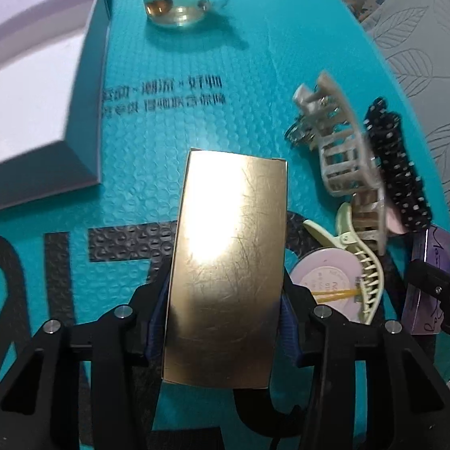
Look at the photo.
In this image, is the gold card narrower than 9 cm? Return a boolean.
True
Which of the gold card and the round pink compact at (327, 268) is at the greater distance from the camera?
The round pink compact.
